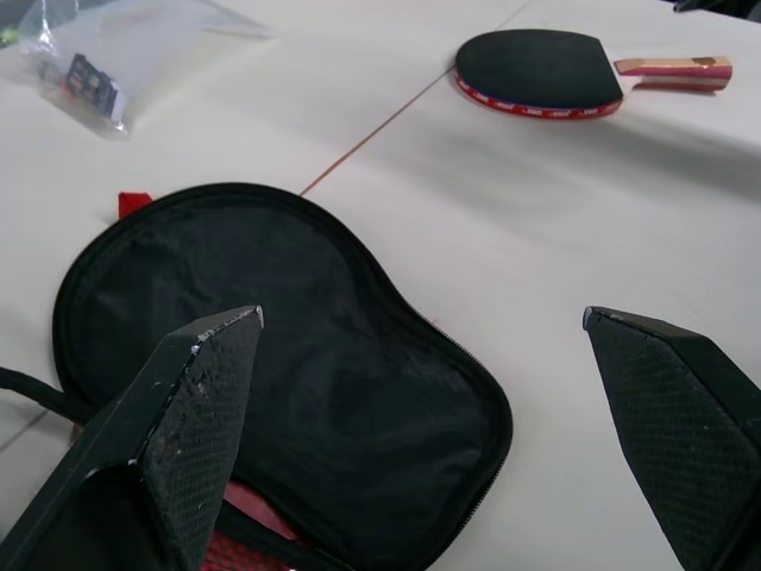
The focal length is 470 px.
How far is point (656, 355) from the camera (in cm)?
7.5
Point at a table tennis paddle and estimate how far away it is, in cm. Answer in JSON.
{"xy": [536, 73], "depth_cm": 43.8}
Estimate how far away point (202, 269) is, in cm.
29.0
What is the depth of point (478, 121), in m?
0.404
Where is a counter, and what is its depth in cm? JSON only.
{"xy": [394, 179], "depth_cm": 35.1}
